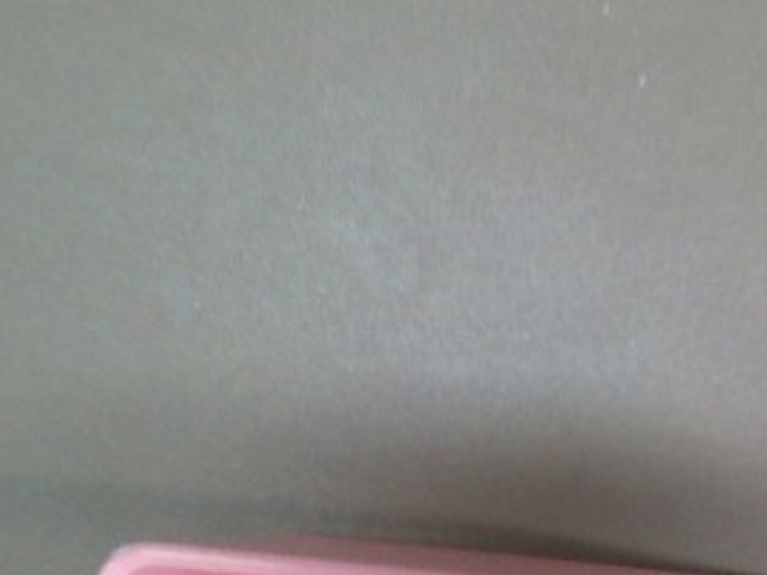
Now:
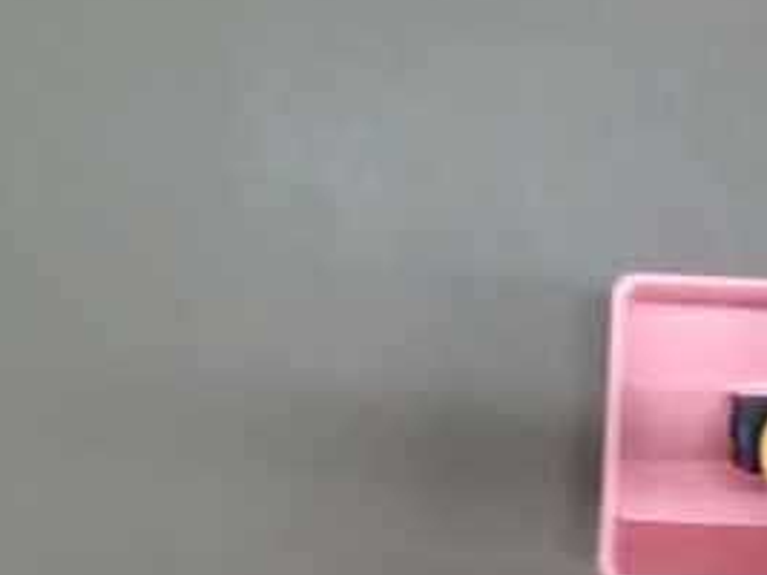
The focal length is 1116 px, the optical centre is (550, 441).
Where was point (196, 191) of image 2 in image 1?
out of view
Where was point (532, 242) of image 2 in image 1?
[107, 425]
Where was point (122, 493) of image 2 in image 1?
out of view
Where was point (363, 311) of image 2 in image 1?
out of view
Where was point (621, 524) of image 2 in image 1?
out of view
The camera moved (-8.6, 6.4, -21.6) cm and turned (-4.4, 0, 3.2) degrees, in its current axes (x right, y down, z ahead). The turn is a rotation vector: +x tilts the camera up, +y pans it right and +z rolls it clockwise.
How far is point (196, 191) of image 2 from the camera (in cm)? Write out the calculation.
Same point in image 1: out of view, so can't triangulate
Depth by eye ≈ 44.0 cm
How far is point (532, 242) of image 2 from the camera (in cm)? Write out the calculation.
Same point in image 1: (107, 425)
Lens distortion: small
With the camera's turn undone = (107, 425) rotated by (4.4, 0, -3.2) degrees = (103, 364)
Shift in x = 103 - 532 = -429 px
Pixels from centre = 103 - 550 = -447 px
Depth = (focal length · move right - pixels from centre · move ahead) / shift = (1116 · (-8.6) - (-447) · (-21.6)) / (-429) = (-9597.6 - 9655.2) / (-429) = -19252.8 / (-429) = 44.9 cm
